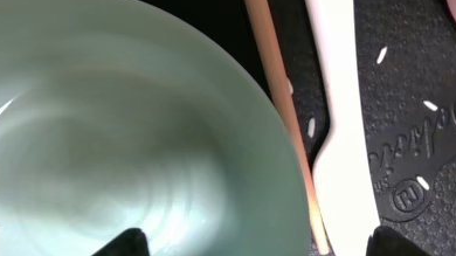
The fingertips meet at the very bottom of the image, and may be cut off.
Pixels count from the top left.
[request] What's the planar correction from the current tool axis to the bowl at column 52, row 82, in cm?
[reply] 5.7 cm to the left, 3.3 cm up
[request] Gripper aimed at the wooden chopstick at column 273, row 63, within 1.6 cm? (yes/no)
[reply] no
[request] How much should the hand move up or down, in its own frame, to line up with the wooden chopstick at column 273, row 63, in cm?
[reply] 2.8 cm up
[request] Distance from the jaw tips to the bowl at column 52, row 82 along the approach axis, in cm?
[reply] 2.8 cm
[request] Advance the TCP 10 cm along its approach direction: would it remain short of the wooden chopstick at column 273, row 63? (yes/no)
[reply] no
